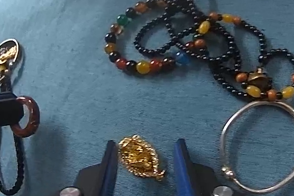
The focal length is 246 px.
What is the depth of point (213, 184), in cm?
8.5
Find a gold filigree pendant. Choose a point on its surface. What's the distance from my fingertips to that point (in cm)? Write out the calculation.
Where the fingertips would meet: at (147, 152), depth ≈ 12.9 cm
Gold filigree pendant: at (139, 157), depth ≈ 12.9 cm
Ahead = object depth - fingertip depth = 12.9 - 12.9 = 0.0 cm
Right of the fingertips ≈ -0.4 cm
Down from the fingertips ≈ 0.3 cm
Straight-line distance = √(ahead² + right² + down²) = √(0.0² + (-0.4)² + 0.3²) = 0.5 cm
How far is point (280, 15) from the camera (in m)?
0.130
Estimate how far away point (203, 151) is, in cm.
12.2
